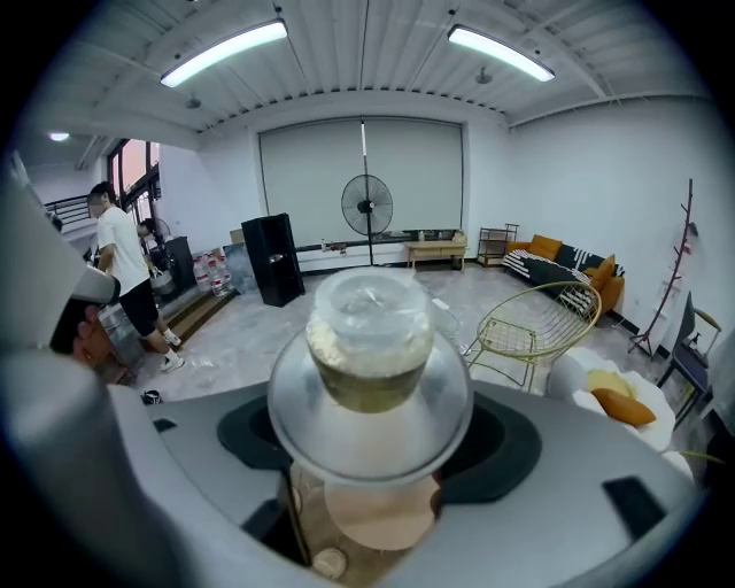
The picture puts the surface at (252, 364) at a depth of 4 feet.
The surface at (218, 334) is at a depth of 5 feet.
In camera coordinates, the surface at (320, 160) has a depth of 8 feet.
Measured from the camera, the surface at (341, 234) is 9 feet away.
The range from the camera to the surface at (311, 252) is 9 feet.
